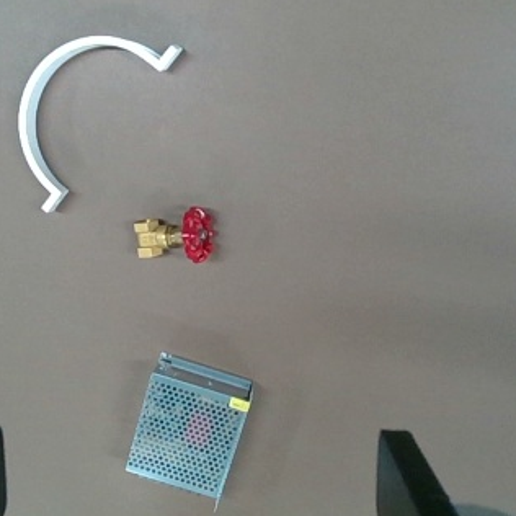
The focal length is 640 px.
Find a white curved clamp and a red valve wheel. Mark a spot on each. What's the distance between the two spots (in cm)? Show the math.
White curved clamp: at (46, 71), depth ~ 59.0 cm
Red valve wheel: at (198, 222), depth ~ 57.5 cm
Offset in the image plane ~ 20.1 cm
Depth offset = 59.0 - 57.5 = 1.5 cm
Distance = sqrt(offset in the image plane**2 + depth offset**2) = sqrt(20.1**2 + 1.5**2) = 20.2 cm
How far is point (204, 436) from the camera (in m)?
0.616
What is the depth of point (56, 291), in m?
0.642
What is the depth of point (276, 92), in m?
0.589
